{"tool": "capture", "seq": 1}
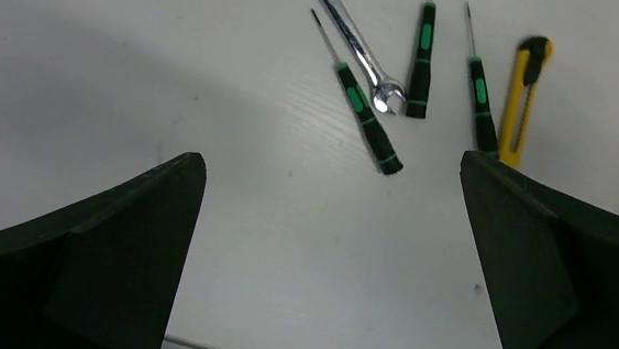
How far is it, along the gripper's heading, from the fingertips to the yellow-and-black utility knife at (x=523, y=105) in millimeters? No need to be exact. 172
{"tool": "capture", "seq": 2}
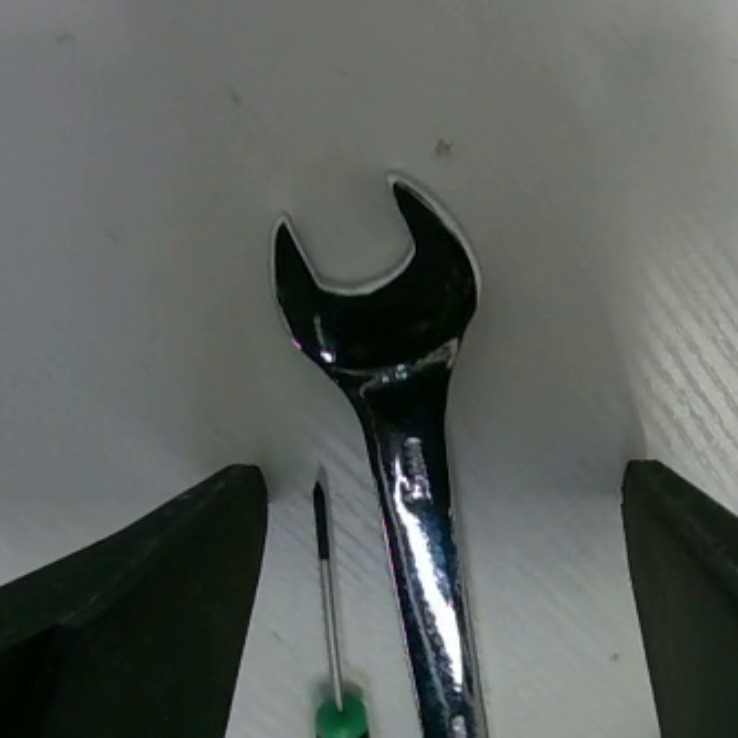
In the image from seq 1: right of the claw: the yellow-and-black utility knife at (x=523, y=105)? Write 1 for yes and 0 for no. 1
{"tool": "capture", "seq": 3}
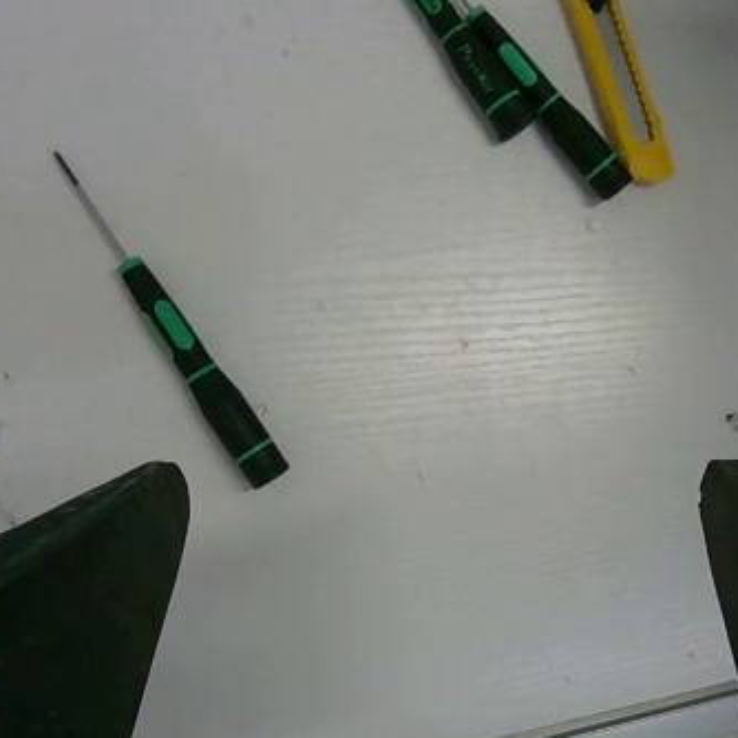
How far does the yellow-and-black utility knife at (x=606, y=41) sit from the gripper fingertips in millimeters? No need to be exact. 291
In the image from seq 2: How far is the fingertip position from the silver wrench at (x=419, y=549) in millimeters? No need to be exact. 13
